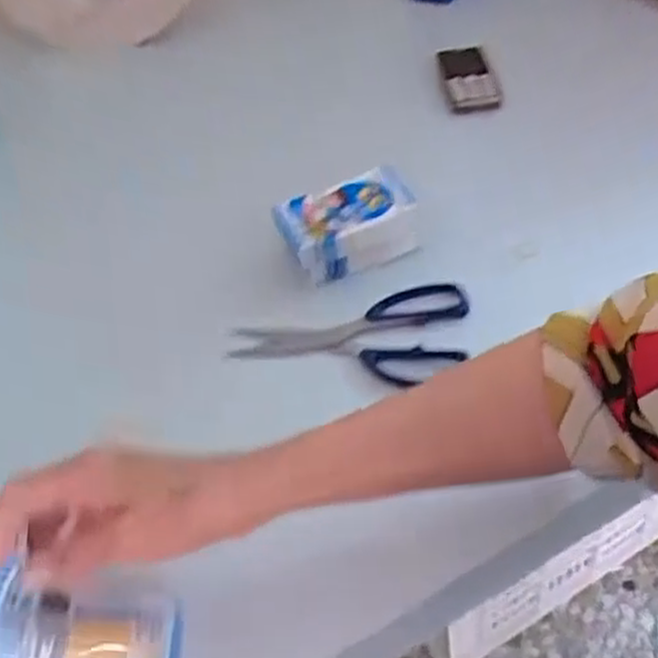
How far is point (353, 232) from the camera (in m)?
0.645
